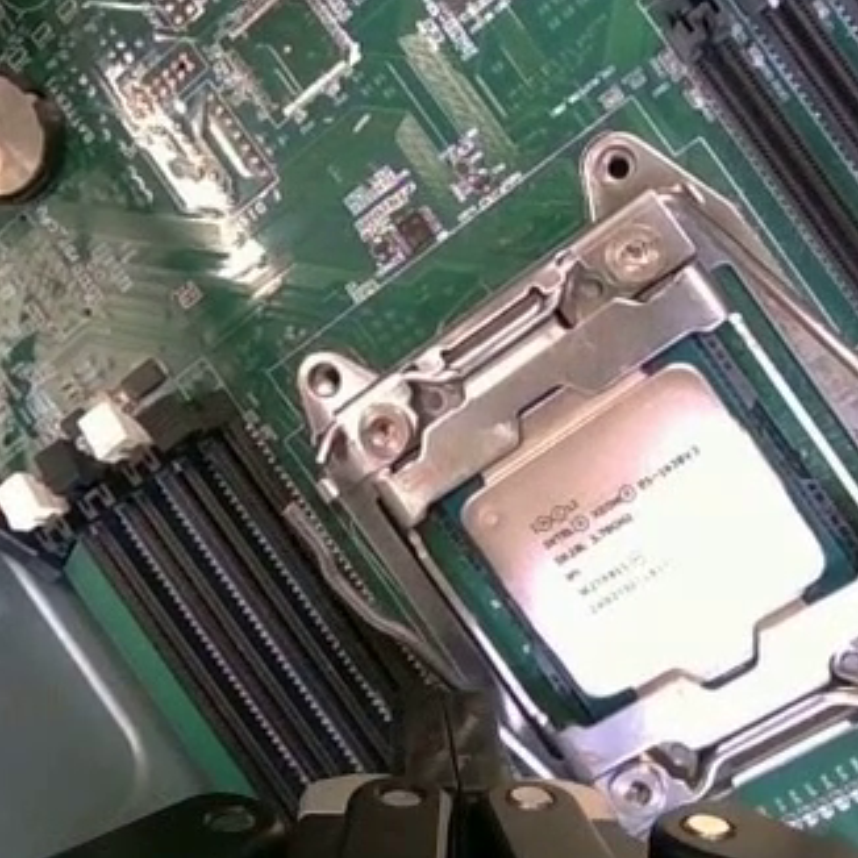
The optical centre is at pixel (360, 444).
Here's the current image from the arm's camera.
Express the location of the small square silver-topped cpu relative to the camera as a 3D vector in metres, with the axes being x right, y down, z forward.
(0.041, 0.013, 0.154)
